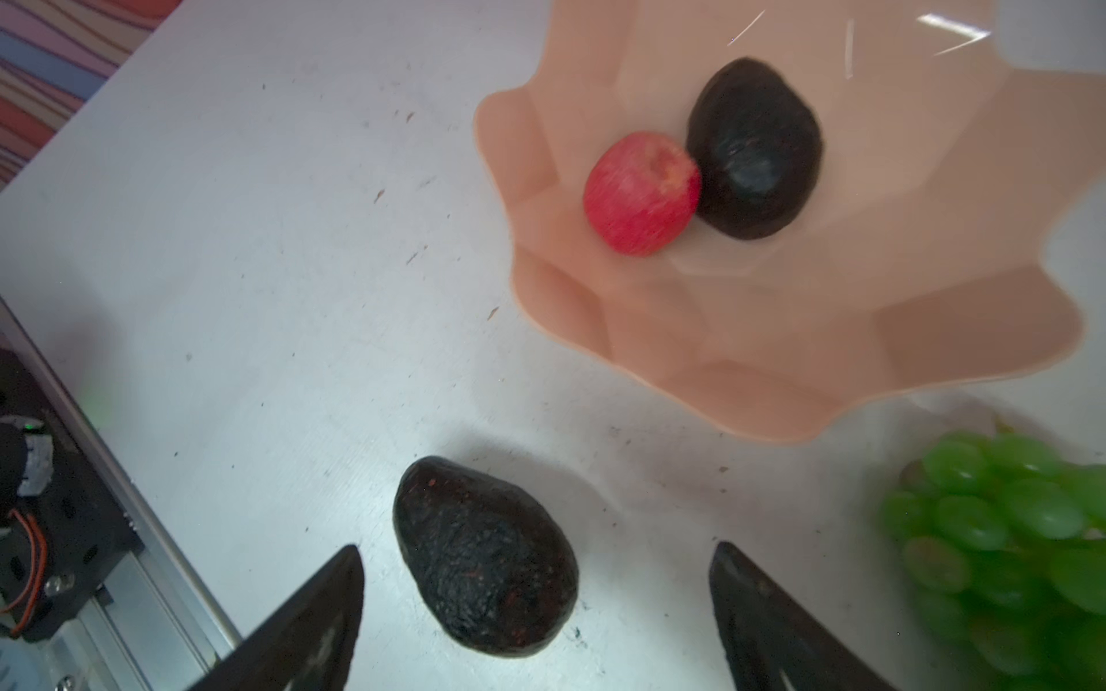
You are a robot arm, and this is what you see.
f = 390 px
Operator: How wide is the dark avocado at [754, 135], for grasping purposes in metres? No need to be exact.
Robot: 0.07 metres
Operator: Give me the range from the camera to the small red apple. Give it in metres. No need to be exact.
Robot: 0.18 metres
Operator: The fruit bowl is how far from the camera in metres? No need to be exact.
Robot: 0.17 metres
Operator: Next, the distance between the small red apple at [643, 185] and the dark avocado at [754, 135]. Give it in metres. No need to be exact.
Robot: 0.06 metres
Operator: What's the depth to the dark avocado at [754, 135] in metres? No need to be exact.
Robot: 0.18 metres
